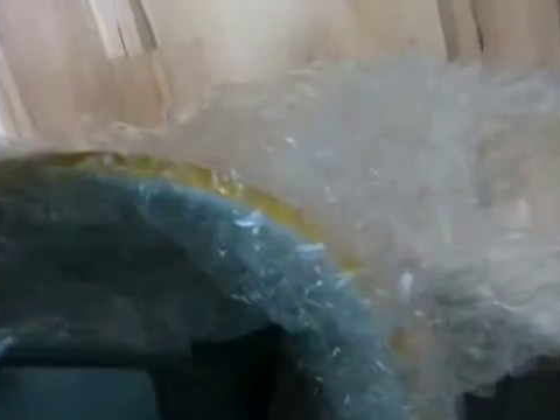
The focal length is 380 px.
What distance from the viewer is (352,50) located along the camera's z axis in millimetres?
155

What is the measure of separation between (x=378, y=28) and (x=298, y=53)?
36mm

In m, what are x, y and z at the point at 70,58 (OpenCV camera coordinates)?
(-0.075, -0.054, 0.141)

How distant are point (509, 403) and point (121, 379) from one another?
5.7cm

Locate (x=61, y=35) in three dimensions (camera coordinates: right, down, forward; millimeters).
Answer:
(-78, -62, 140)

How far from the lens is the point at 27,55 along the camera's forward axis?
0.456 ft

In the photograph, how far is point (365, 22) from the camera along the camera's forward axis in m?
0.154

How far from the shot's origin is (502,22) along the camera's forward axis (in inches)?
6.39

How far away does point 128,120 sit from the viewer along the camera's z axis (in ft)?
0.477

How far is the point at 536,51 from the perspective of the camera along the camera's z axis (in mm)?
166

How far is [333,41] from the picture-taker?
0.153m

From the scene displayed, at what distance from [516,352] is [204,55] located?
0.454ft

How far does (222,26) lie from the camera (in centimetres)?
14.7

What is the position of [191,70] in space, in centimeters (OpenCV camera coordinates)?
(-3.3, -5.3, 14.7)

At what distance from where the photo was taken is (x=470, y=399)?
0.067 m
